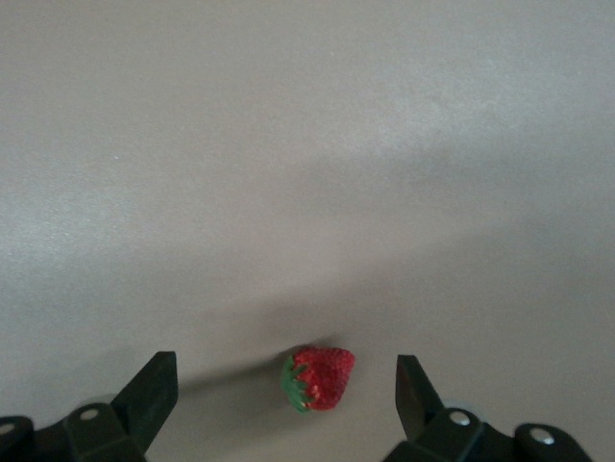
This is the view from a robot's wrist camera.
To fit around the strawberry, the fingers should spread 3 centimetres.
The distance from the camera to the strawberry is 18 centimetres.
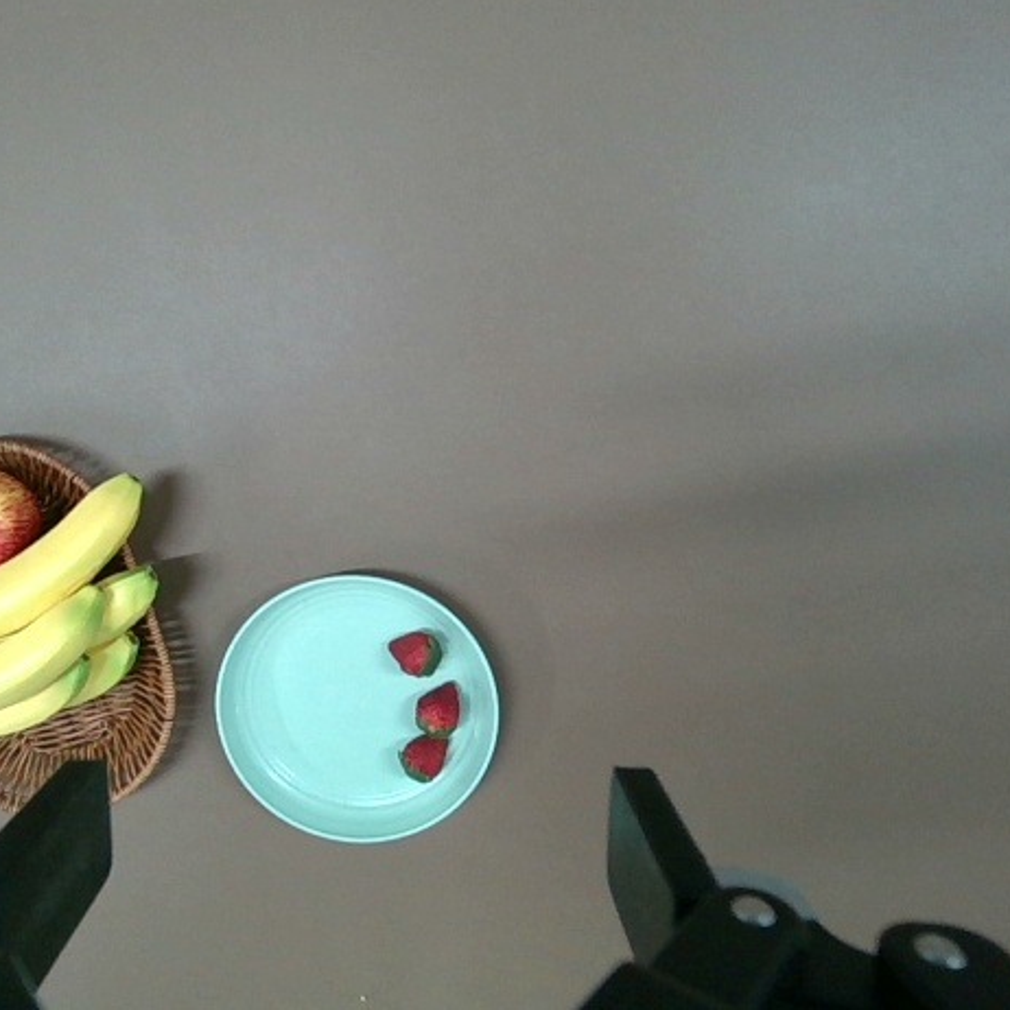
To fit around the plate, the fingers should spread 20 centimetres.
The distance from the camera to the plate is 61 centimetres.
